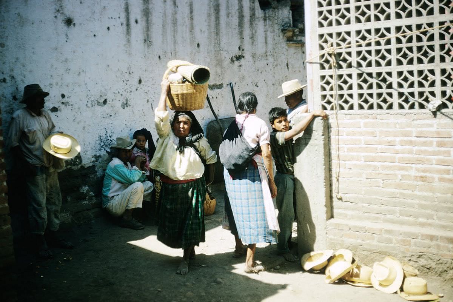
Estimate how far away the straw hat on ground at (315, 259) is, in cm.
458.6
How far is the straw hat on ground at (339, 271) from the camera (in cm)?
428.5
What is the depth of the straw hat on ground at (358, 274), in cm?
432.8
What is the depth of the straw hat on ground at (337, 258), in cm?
447.7
